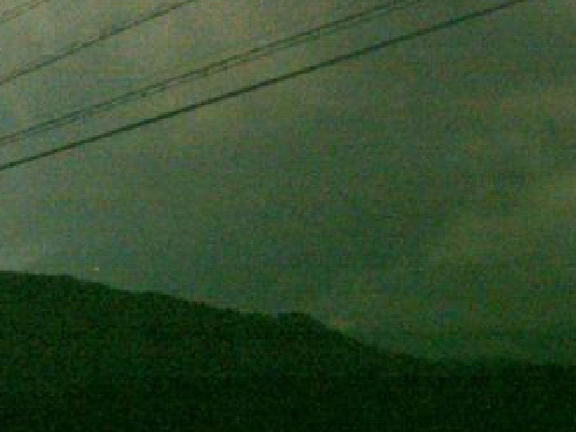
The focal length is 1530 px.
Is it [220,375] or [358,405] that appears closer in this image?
[358,405]

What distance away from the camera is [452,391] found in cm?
4553

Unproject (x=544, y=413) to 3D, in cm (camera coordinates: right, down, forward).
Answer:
(721, 558, 4286)

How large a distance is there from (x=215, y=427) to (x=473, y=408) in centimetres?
1032

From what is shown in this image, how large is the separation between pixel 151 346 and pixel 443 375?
102 ft

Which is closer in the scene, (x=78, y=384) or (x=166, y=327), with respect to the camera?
(x=78, y=384)

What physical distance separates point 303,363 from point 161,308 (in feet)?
55.9

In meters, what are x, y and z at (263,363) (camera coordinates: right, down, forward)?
(-1.02, 6.28, 65.19)

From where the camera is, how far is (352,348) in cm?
6019

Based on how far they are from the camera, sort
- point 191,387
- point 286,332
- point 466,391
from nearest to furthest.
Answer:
point 466,391, point 191,387, point 286,332

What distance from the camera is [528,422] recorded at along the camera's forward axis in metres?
43.0

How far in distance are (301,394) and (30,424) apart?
12057 millimetres

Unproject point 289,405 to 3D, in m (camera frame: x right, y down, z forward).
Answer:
(0.06, 6.11, 49.49)

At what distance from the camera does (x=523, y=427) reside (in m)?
43.0

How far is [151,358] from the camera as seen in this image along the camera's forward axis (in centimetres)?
7536

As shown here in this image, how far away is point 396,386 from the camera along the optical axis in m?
47.3

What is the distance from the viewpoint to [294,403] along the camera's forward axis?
162 ft

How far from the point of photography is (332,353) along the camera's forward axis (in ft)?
199

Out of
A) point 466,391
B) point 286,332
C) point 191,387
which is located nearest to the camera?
point 466,391

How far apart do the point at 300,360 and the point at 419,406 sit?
60.8ft

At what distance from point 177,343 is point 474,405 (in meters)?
31.2

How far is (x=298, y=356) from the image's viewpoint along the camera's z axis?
63960 mm

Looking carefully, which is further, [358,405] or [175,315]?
[175,315]
